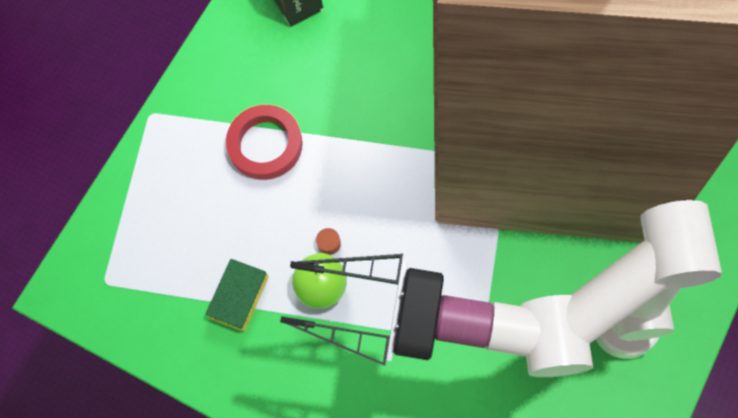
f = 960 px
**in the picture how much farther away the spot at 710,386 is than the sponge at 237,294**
2.8 feet

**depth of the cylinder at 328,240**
4.5 feet

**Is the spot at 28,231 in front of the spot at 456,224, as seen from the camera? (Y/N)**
N

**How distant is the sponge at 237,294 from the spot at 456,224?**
1.1 feet

